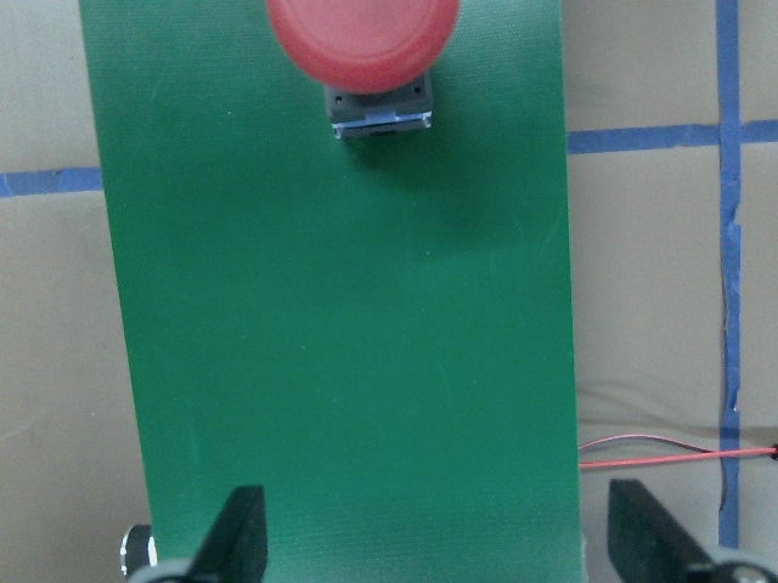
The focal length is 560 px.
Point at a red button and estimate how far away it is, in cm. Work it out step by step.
Location: (358, 45)
Edge pixels: (283, 46), (444, 46)
Apparent size = 444 - 283 = 161 px
Physical size: about 3.5 cm
Depth = focal length * physical size / apparent size = 560 * 3.5 / 161 = 12.2 cm
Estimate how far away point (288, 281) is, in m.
0.184
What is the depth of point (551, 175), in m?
0.180
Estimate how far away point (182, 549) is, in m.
0.194
